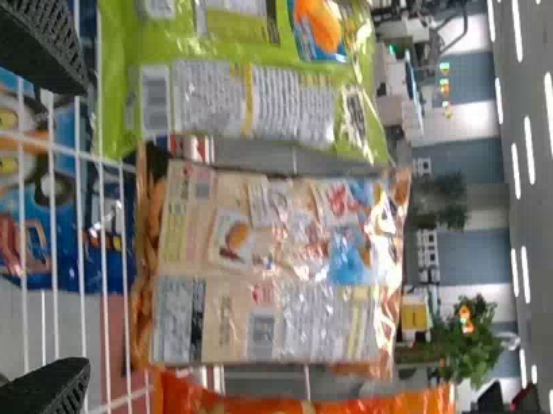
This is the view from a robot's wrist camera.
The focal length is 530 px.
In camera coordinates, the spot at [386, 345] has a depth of 42 centimetres.
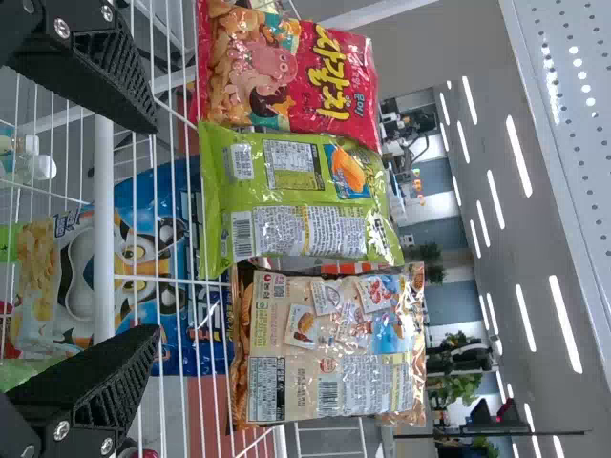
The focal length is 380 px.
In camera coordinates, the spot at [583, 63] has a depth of 41 centimetres.
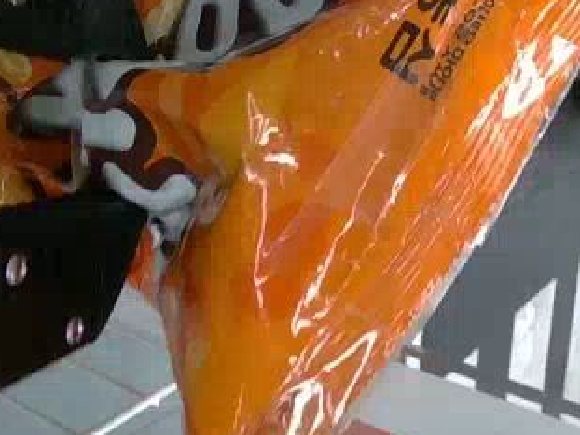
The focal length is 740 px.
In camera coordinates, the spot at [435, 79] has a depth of 14 centimetres.
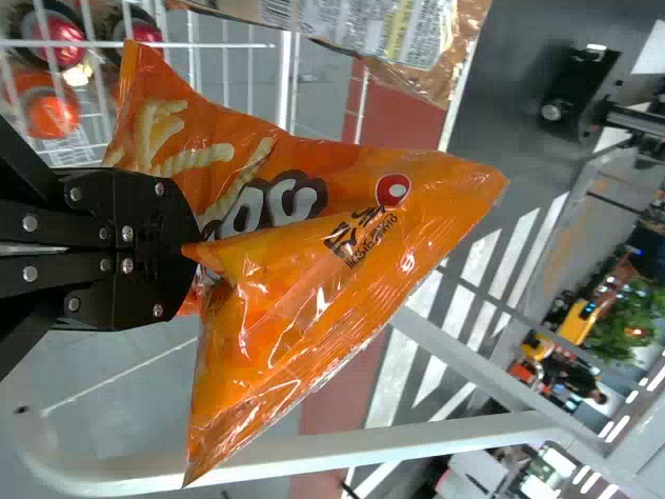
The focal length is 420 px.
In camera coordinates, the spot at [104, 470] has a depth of 21 centimetres.
